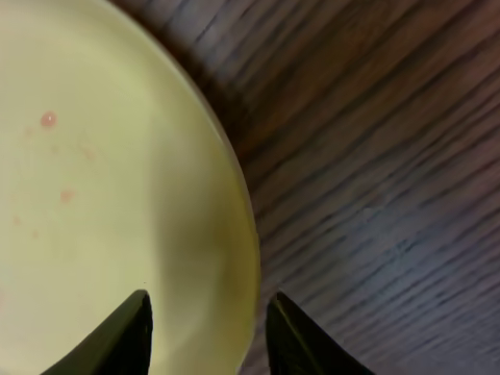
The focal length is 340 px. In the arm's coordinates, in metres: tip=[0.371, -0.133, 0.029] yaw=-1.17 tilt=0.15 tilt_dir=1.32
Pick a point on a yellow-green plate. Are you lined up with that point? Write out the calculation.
Yellow-green plate: at (33, 156)
Spot straight below the gripper: (216, 259)
Gap right in the image ≈ -0.066 m
Gap up in the image ≈ 0.034 m
Image right, in the arm's axes = (cos(yaw), sin(yaw)) = (cos(-1.17), sin(-1.17)) = (0.390, -0.921)
Image up, in the arm's axes = (-sin(yaw), cos(yaw)) = (0.921, 0.390)
Move = gap right · image right + gap up · image up = -0.066 · (0.390, -0.921) + 0.034 · (0.921, 0.390) = (0.006, 0.074) m
New position = tip + move = (0.371, -0.133) + (0.006, 0.074) = (0.377, -0.059) m
Distance to move = √(0.006² + 0.074²) = 0.074 m
Lined up (within 0.02 m)? 0.074 ≥ 0.02, so no
